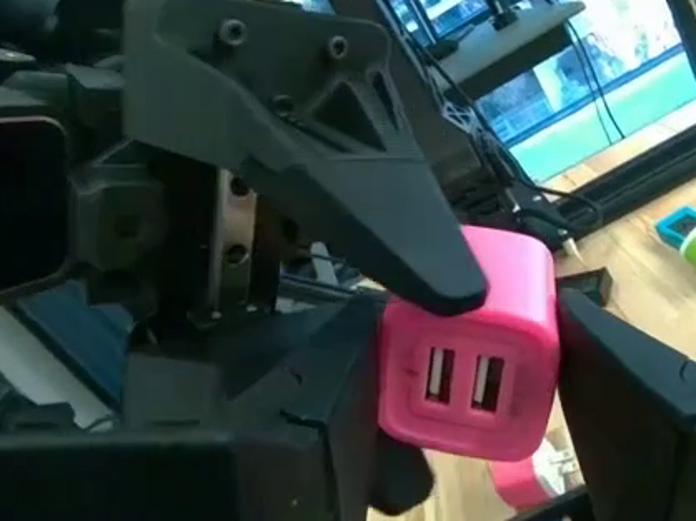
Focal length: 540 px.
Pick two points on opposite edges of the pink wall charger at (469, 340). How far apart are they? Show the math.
Physical size ≈ 4.2 cm
Endpoints: (456, 453), (484, 228)
Apparent size = √((484 - 456)² + (453 - 228)²) = 227 px
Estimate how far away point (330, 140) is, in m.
0.098
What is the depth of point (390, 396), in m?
0.091
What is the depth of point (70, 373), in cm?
246.5
